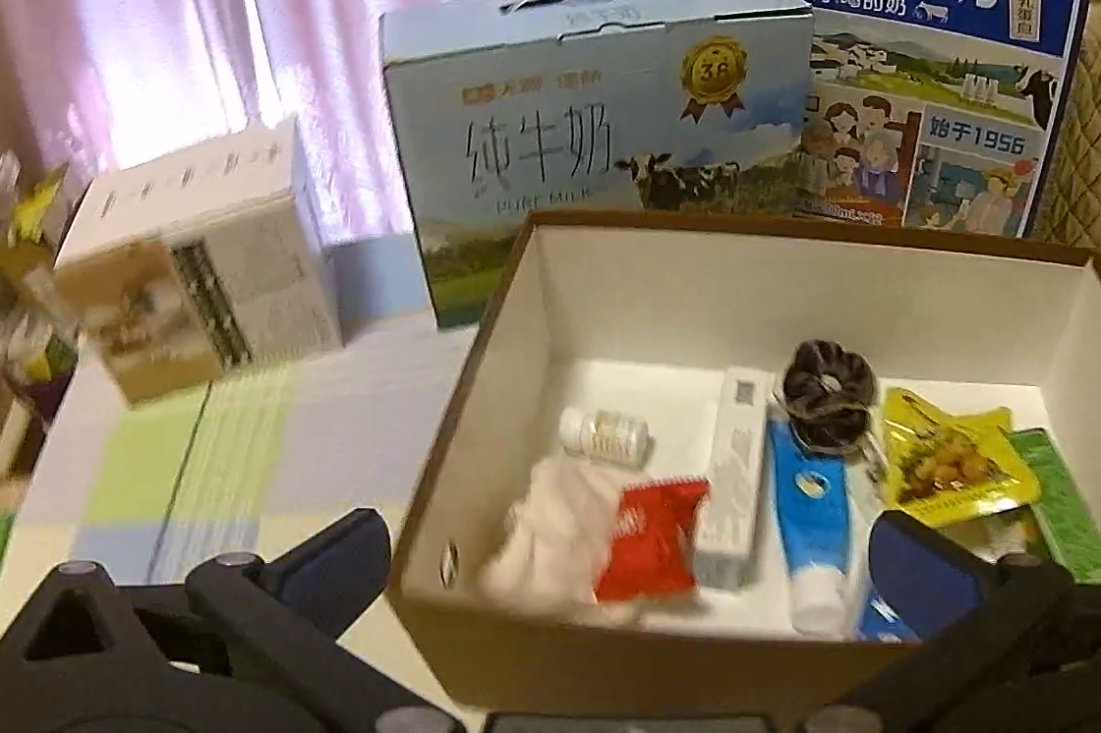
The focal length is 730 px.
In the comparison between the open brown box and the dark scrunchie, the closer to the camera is the open brown box.
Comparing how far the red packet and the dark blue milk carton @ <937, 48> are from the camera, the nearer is the red packet.
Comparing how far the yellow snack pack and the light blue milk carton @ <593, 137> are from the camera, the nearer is the yellow snack pack.
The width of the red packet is 0.039 m.
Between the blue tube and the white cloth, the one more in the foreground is the white cloth.
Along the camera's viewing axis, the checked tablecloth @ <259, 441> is 0.435 m out.
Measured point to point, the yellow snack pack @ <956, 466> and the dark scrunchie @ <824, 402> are 0.086 m apart.
